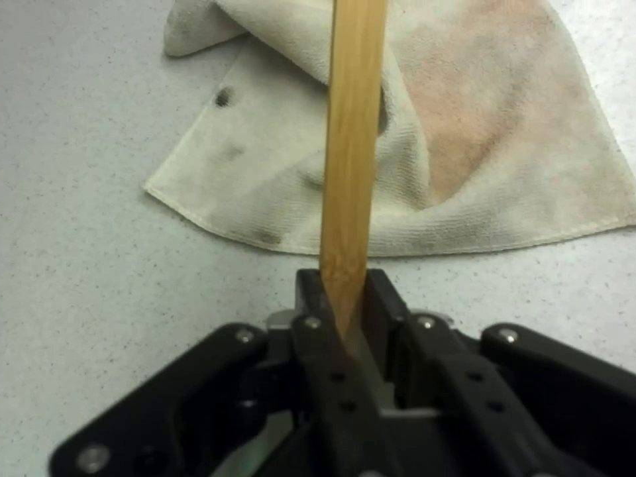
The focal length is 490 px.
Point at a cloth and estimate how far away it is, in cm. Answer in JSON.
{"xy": [504, 176], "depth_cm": 24.8}
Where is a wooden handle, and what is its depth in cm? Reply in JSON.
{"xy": [354, 194], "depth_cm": 16.0}
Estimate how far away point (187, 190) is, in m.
0.312
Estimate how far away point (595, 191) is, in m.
0.250
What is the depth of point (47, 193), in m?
0.345
